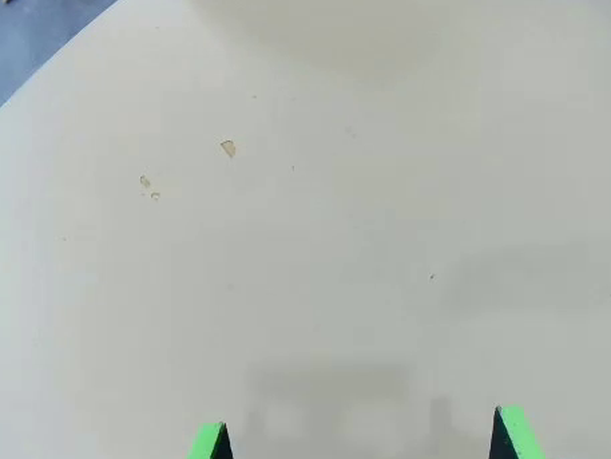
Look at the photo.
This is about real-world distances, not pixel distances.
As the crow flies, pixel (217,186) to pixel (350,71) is 105 millimetres.
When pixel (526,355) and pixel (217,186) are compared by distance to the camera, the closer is pixel (526,355).
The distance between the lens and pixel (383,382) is 232 millimetres.
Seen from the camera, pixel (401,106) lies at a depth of 266 millimetres.
